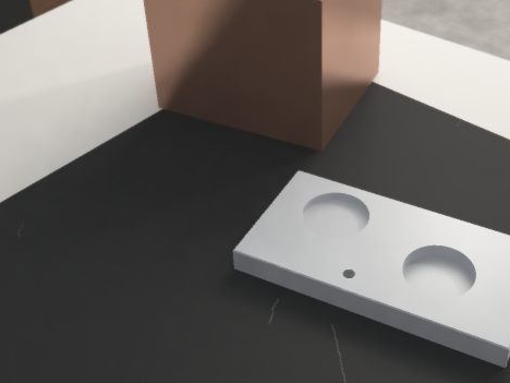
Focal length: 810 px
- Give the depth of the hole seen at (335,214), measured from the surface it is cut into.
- About 0.4 cm
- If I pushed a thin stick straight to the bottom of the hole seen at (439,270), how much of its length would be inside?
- About 0.6 cm
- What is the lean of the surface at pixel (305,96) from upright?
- About 0 deg
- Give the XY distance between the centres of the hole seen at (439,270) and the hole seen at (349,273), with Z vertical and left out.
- About 3.6 cm
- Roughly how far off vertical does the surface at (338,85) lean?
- About 0 deg
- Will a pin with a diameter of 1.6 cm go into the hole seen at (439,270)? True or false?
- True
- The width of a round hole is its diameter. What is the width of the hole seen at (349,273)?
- About 0.5 cm
